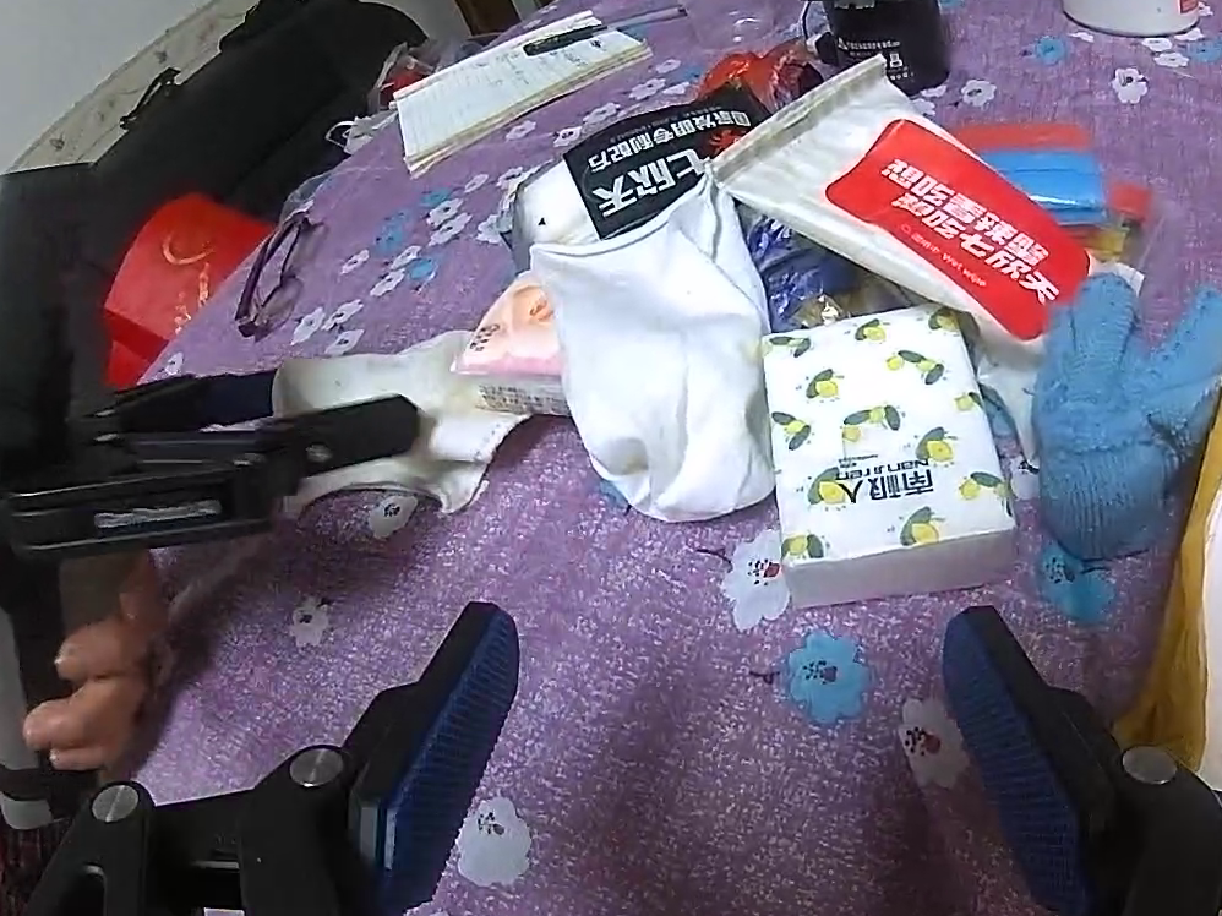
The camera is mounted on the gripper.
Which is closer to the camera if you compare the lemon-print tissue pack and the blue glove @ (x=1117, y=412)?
The blue glove is closest.

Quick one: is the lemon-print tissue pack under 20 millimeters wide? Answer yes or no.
No.

